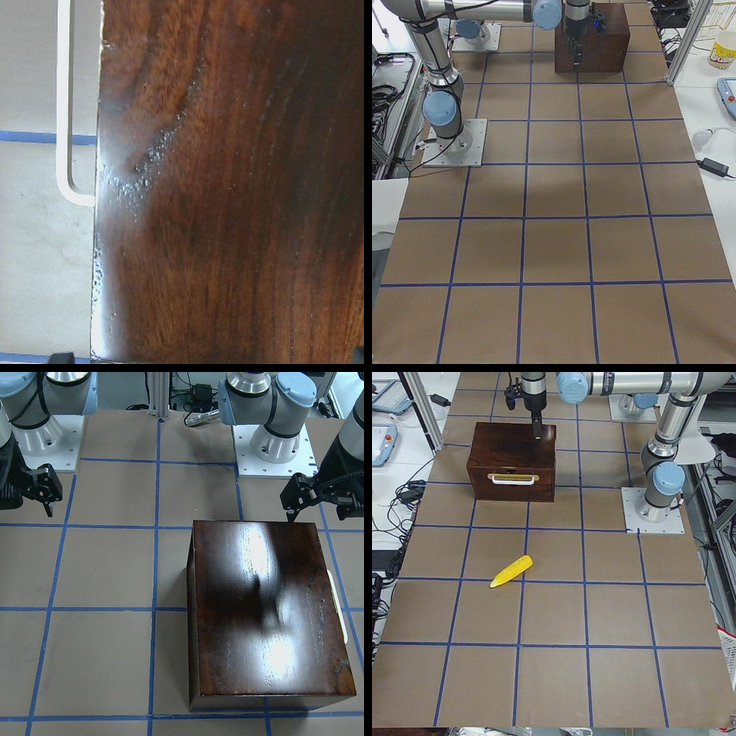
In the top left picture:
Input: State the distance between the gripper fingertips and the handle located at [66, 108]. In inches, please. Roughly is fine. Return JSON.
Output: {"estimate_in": 8}
